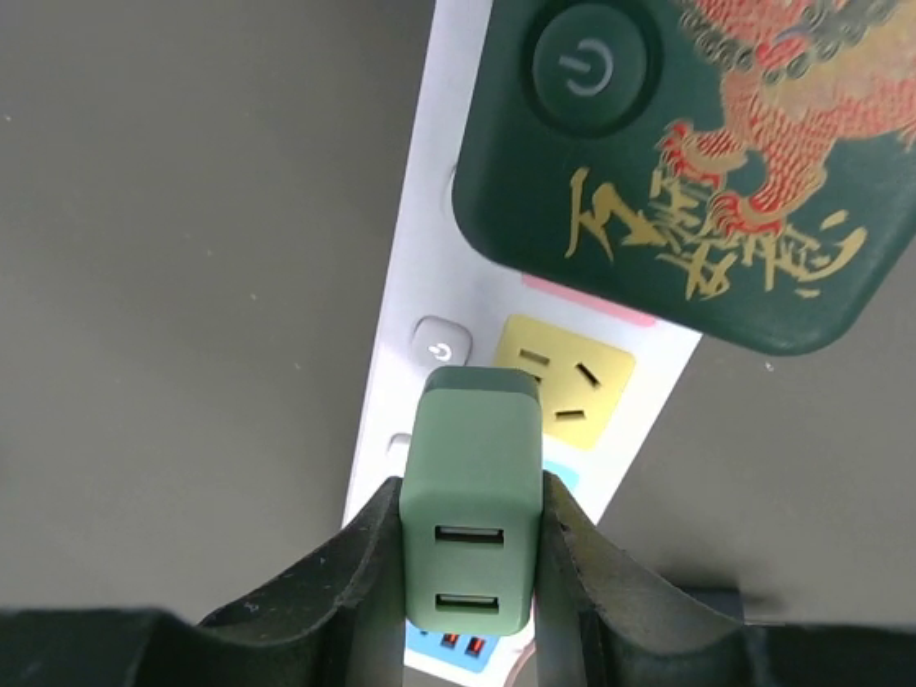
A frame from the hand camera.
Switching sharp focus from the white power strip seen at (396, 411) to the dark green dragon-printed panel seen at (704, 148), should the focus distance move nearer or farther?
nearer
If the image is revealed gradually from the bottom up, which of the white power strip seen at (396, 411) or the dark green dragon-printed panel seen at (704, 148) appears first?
the white power strip
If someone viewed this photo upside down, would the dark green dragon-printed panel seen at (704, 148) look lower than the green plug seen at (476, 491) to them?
yes
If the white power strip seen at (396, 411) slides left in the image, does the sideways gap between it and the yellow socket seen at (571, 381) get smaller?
no
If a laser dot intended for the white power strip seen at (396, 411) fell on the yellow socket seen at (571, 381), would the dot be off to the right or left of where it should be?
right
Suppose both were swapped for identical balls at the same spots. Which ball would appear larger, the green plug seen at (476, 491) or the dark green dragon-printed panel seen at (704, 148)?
the dark green dragon-printed panel
